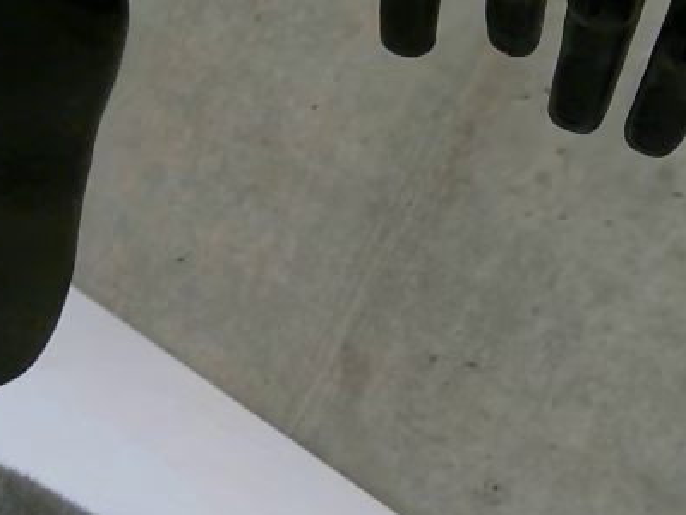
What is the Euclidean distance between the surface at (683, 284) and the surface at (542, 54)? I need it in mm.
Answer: approximately 243 mm
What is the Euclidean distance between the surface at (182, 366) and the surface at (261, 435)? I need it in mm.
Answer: approximately 131 mm
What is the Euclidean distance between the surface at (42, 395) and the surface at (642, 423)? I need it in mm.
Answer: approximately 516 mm
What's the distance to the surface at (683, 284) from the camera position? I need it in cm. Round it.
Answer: approximately 56 cm
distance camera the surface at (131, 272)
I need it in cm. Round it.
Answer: approximately 80 cm
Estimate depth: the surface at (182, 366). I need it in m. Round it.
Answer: approximately 0.75 m
